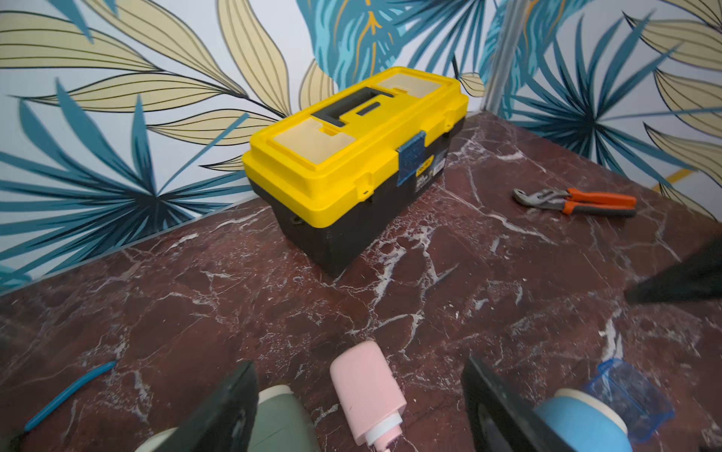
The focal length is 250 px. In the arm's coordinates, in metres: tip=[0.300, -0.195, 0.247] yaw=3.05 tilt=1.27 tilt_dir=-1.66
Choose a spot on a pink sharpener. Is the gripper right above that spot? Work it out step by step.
Pink sharpener: at (367, 394)
Spot straight below the gripper: (364, 441)
Gap right in the image ≈ 0.003 m
Gap up in the image ≈ 0.029 m
Image right, in the arm's axes = (cos(yaw), sin(yaw)) = (cos(3.05), sin(3.05)) = (-0.996, 0.091)
Image up, in the arm's axes = (-sin(yaw), cos(yaw)) = (-0.091, -0.996)
Move = gap right × image right + gap up × image up = 0.003 × (-0.996, 0.091) + 0.029 × (-0.091, -0.996) = (-0.006, -0.029) m
New position = tip + move = (0.300, -0.195) + (-0.006, -0.029) = (0.294, -0.224) m
Length of the move = √((-0.006)² + (-0.029)²) = 0.030 m
Lined up (within 0.02 m)? 0.030 ≥ 0.02, so no
